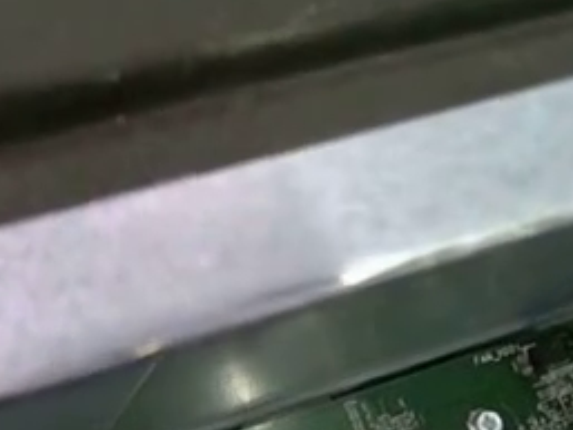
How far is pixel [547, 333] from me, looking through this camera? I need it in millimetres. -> 220 millimetres.
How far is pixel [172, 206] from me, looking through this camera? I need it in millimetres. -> 36 millimetres.
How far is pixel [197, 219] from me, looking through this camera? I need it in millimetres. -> 36 millimetres.
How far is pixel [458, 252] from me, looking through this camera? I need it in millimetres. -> 40 millimetres.
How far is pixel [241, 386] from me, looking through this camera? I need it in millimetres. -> 144 millimetres.
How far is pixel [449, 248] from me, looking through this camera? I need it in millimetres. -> 39 millimetres.
